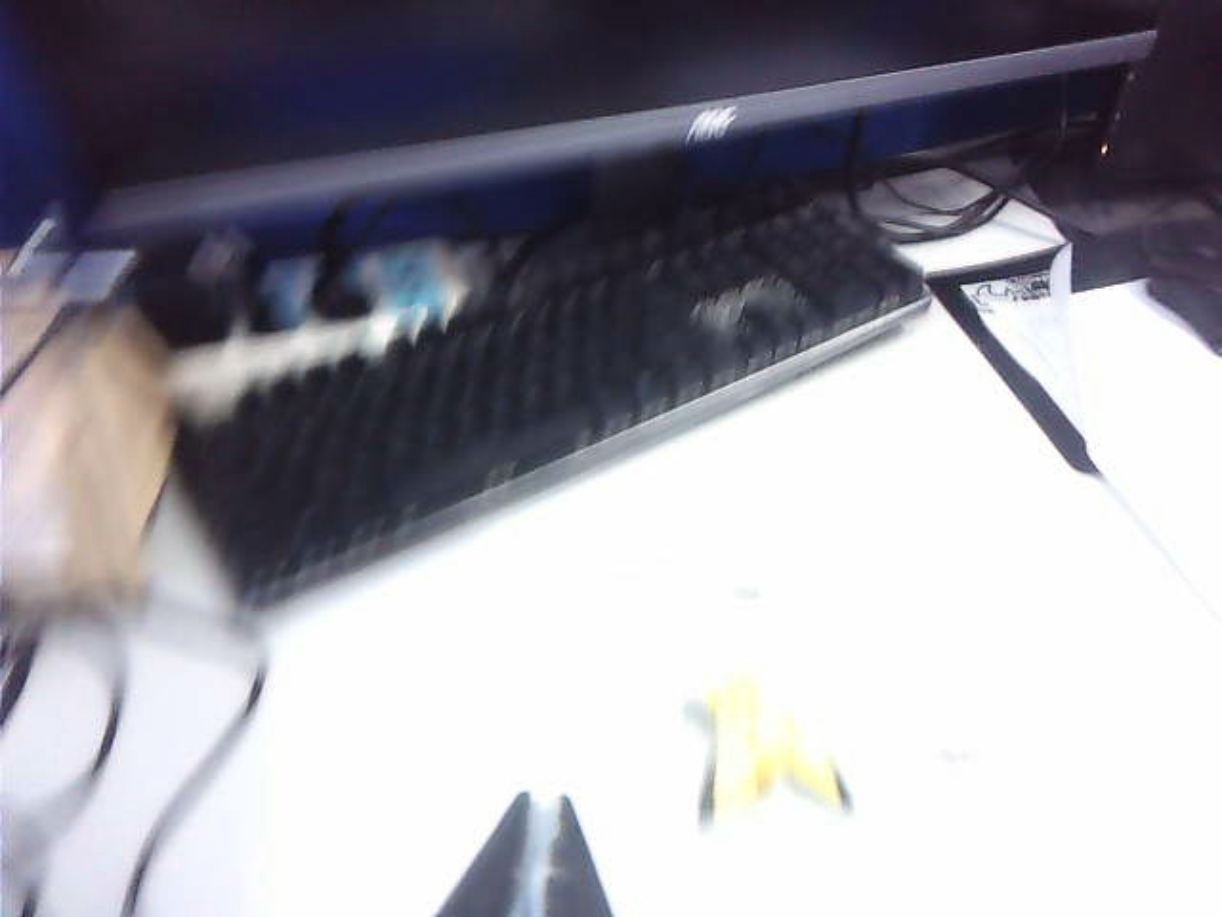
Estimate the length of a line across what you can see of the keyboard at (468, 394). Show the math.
Actual span ≈ 41.9 cm
Edge pixels: (198, 509), (868, 225)
Apparent span = √((868 - 198)² + (509 - 225)²) = 728 px
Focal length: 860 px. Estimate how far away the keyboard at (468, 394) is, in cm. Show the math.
Distance from the camera = focal length · actual span / apparent span = 860 · 41.9 / 728 = 49.5 cm
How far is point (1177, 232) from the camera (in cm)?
62.1
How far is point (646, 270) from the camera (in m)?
0.52
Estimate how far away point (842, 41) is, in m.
0.47
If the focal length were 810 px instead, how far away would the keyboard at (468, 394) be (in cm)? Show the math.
Distance from the camera = focal length · actual span / apparent span = 810 · 41.9 / 728 = 46.6 cm
